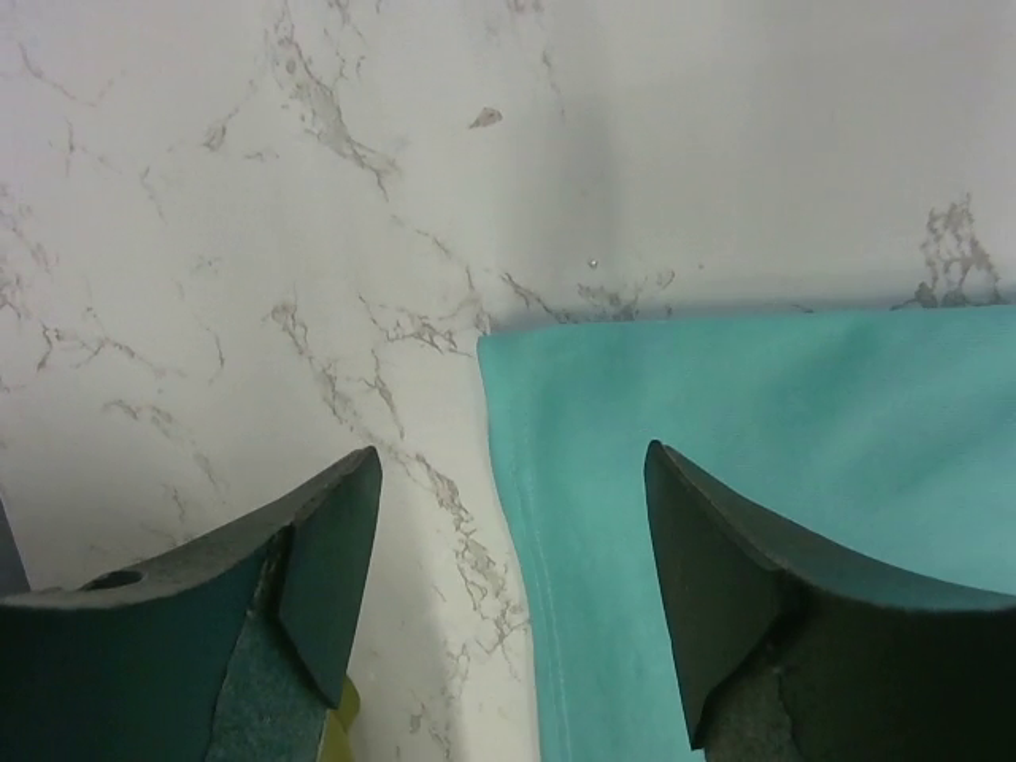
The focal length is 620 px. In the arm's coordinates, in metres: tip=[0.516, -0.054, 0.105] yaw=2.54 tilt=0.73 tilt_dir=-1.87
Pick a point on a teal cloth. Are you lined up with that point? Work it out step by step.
Teal cloth: pixel (865, 424)
Spot straight below the gripper: (572, 390)
Gap right in the picture ~ 0.101 m
Gap up in the picture ~ -0.007 m
Picture right, in the arm's axes = (cos(yaw), sin(yaw)) = (cos(2.54), sin(2.54)) = (-0.824, 0.566)
Picture up, in the arm's axes = (-sin(yaw), cos(yaw)) = (-0.566, -0.824)
Move = gap right * picture right + gap up * picture up = 0.101 * (-0.824, 0.566) + (-0.007) * (-0.566, -0.824) = (-0.079, 0.063) m
Target = tip + move = (0.516, -0.054) + (-0.079, 0.063) = (0.437, 0.009) m
Length of the move = sqrt((-0.079)**2 + 0.063**2) = 0.101 m
Lined up (within 0.02 m)? 0.101 >= 0.02, so no
